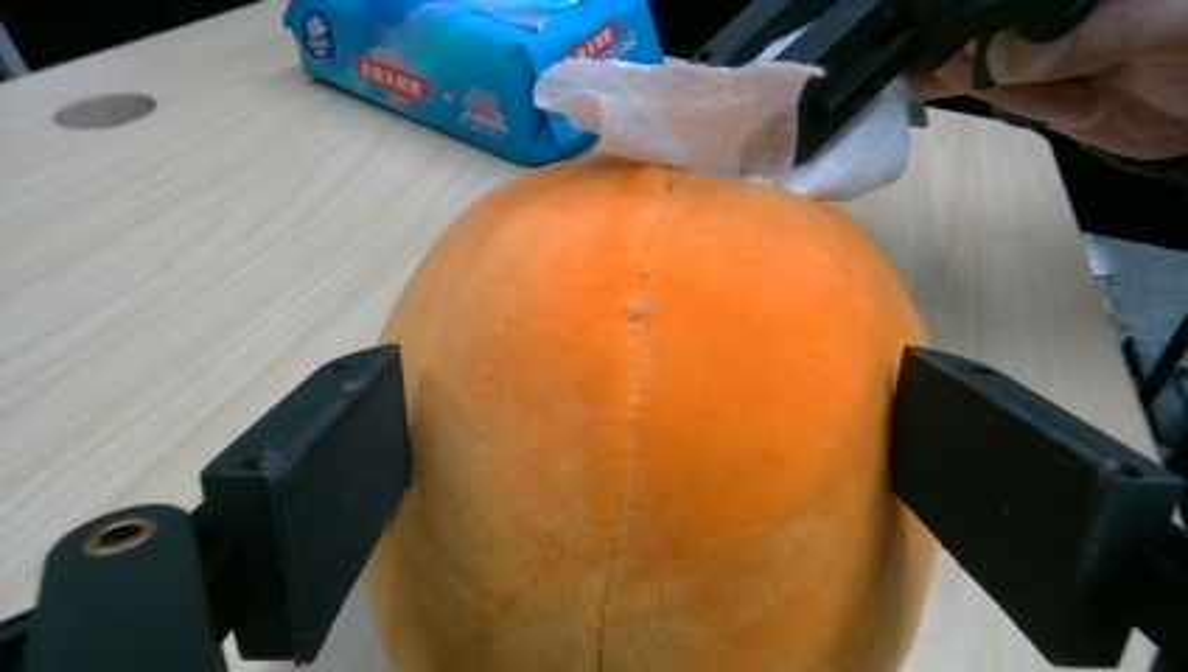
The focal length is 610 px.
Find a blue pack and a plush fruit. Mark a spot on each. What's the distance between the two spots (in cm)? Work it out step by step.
Blue pack: at (446, 63), depth ≈ 30.1 cm
Plush fruit: at (654, 326), depth ≈ 8.3 cm
Gap across the image ≈ 15.7 cm
Depth gap = 30.1 - 8.3 = 21.8 cm
Distance = √(gap across the image² + depth gap²) = √(15.7² + 21.8²) = 26.9 cm
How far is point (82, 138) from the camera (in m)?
0.316
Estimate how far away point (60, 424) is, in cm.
18.6
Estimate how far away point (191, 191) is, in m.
0.284
